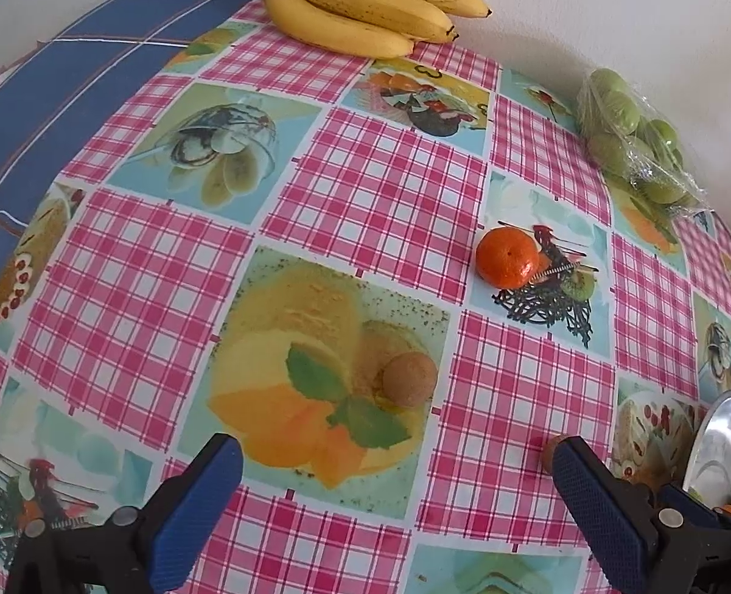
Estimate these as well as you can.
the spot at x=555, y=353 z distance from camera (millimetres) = 210
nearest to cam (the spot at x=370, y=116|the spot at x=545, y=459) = spot at x=545, y=459
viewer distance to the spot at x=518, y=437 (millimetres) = 185
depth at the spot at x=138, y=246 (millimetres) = 187
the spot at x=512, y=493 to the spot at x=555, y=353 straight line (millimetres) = 90
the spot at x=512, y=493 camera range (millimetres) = 170
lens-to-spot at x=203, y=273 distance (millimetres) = 189
